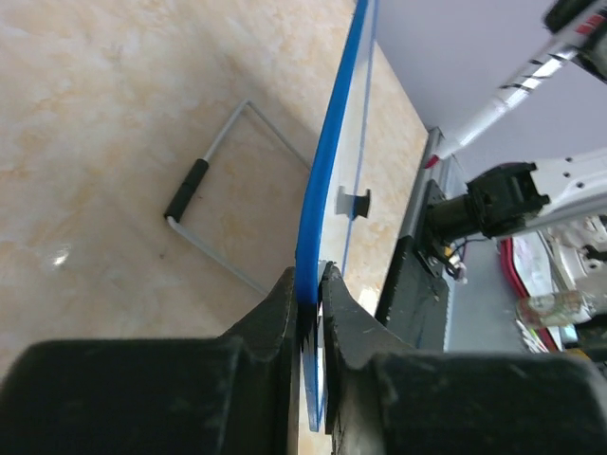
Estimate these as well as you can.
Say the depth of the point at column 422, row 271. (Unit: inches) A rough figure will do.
Depth: 20 inches.
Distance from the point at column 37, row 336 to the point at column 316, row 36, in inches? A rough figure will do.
I'd say 18 inches.
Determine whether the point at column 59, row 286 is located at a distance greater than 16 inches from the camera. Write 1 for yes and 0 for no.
0
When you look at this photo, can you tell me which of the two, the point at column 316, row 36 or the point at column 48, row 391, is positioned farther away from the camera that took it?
Farther: the point at column 316, row 36
